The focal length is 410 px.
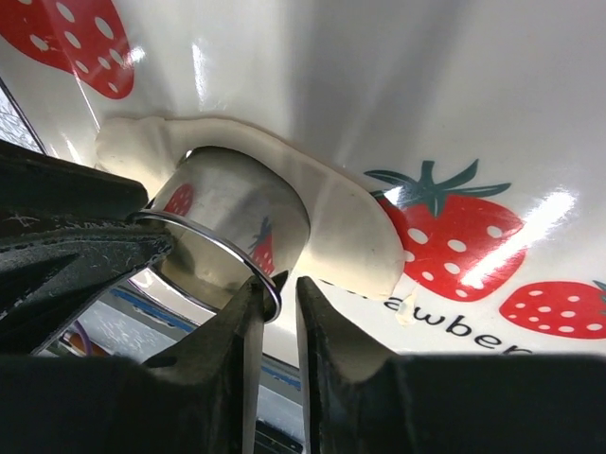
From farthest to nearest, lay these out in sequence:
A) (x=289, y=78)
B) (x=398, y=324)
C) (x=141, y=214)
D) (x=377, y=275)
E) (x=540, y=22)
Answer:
(x=398, y=324), (x=377, y=275), (x=141, y=214), (x=289, y=78), (x=540, y=22)

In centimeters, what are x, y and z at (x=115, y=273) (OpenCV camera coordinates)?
(-6.0, 1.5, 12.8)

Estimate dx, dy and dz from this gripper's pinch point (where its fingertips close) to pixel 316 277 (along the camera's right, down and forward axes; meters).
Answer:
(0.014, 0.002, 0.028)

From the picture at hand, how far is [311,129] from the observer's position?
0.114 metres

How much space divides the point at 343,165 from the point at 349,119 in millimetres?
17

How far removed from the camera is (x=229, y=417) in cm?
6.9

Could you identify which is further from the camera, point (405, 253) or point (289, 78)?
point (405, 253)

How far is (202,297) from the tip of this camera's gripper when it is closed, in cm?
3.2

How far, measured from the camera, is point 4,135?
0.678 feet

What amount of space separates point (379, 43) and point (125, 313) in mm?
396

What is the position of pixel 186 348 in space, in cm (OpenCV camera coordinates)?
(-2.3, 2.4, 7.9)

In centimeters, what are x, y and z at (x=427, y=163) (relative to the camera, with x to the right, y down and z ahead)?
(3.2, -1.6, 10.7)

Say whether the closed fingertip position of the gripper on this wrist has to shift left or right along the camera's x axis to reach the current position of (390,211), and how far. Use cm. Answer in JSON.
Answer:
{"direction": "right", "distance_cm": 3.5}

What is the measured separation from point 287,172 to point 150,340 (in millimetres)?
394

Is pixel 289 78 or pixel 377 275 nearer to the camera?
pixel 289 78

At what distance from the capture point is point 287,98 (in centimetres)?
10.9

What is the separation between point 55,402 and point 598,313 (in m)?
0.143

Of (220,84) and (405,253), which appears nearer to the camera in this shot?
(220,84)

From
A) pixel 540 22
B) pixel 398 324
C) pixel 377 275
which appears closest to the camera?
pixel 540 22

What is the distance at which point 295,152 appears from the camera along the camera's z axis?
0.123 meters

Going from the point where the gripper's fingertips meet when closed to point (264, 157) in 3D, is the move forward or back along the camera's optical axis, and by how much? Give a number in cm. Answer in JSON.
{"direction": "back", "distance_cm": 2.0}

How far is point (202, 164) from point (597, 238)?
0.112 m

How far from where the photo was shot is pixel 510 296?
5.35 inches

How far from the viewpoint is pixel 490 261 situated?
12.7 centimetres

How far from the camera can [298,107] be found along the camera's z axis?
0.360ft

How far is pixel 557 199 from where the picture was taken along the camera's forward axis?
0.100 meters

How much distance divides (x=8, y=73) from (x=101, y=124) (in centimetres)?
4.5
